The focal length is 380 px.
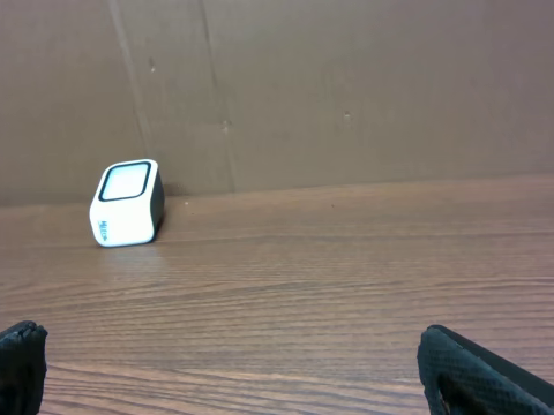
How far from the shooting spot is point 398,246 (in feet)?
1.497

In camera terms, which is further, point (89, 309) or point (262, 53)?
point (262, 53)

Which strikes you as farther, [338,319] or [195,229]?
[195,229]

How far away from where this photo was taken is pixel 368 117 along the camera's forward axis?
57.9 centimetres

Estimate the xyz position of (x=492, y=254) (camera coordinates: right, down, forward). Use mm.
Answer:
(230, 50, 426)

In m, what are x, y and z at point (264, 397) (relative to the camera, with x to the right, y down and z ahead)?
(-0.010, 0.147, 0.290)

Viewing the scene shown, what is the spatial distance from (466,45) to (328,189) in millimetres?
272

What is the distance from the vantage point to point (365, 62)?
544 mm

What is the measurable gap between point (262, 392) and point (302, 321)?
0.084 metres

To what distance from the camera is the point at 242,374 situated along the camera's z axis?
0.310 meters

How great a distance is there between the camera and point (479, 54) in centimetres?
52.6

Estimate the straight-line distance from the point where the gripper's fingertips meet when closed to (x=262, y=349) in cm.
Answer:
25.6

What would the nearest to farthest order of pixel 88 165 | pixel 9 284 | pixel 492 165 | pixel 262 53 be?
pixel 9 284
pixel 262 53
pixel 492 165
pixel 88 165

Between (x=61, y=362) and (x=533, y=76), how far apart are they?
0.665 m

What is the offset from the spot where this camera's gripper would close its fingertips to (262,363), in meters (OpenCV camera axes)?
(-0.003, 0.099, 0.224)

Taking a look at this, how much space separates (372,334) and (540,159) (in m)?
0.429

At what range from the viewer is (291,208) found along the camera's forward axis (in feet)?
1.893

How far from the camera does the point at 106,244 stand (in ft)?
1.698

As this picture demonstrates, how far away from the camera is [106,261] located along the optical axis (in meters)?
0.491

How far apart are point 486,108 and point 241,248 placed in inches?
15.68

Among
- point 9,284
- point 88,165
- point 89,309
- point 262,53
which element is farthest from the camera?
point 88,165

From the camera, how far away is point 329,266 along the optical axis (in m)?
0.434

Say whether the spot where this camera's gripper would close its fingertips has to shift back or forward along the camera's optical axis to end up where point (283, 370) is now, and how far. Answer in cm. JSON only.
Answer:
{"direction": "forward", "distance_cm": 21.7}

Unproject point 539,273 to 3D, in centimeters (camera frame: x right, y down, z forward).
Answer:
(25.5, 6.5, 39.0)

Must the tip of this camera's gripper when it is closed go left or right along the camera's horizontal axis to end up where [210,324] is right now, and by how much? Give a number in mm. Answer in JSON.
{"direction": "left", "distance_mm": 57}

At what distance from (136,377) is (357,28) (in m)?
0.504

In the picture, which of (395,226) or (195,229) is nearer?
(395,226)
